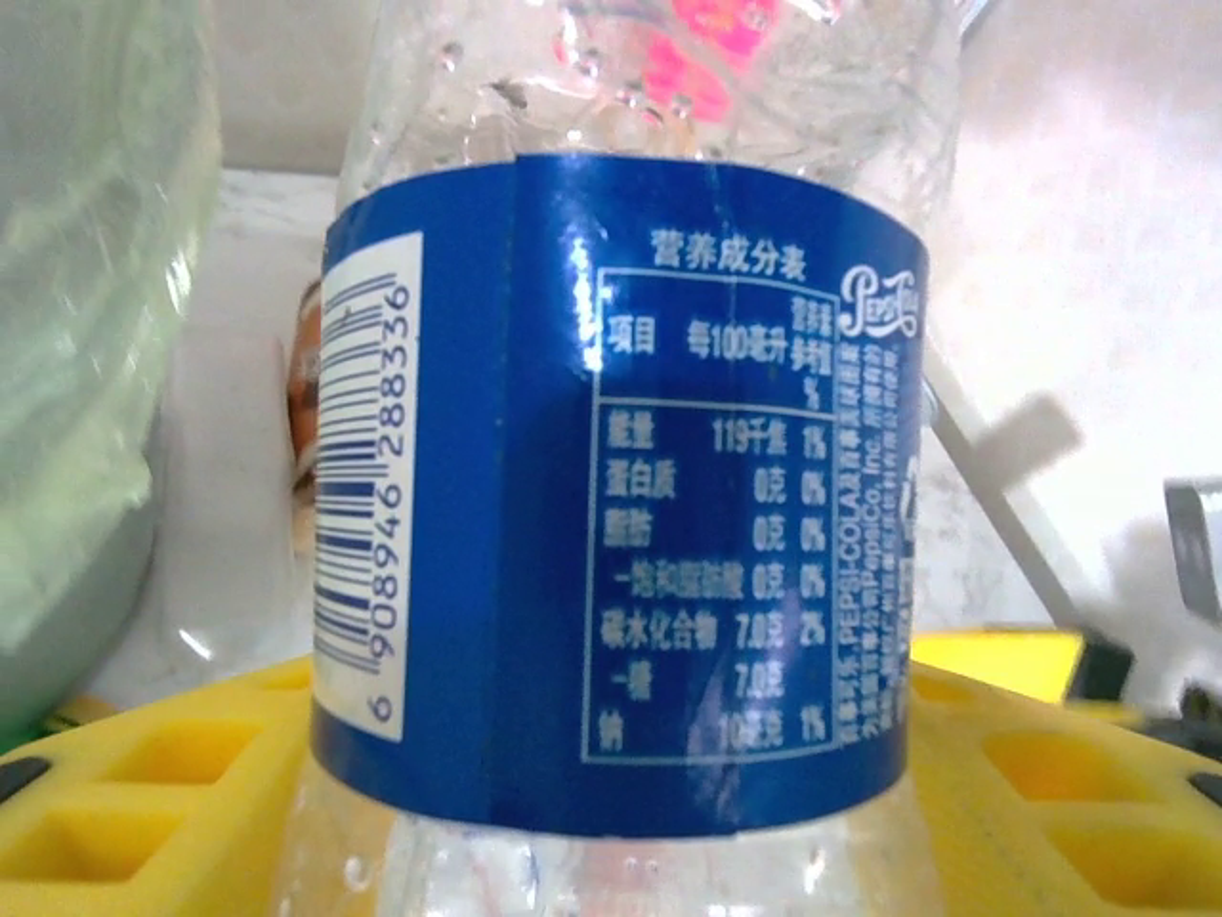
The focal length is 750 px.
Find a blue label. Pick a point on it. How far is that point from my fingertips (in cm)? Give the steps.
Where the fingertips would meet: at (616, 688), depth: about 9.5 cm
Blue label: at (613, 514), depth: about 5.4 cm
Forward = object depth - fingertip depth = 5.4 - 9.5 = -4.1 cm
Right of the fingertips: about -0.1 cm
Down from the fingertips: about -2.5 cm
Straight-line distance = sqrt(forward^2 + right^2 + down^2) = sqrt((-4.1)^2 + (-0.1)^2 + (-2.5)^2) = 4.8 cm
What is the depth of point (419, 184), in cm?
6.1
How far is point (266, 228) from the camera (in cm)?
52.2
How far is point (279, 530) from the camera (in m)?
0.36
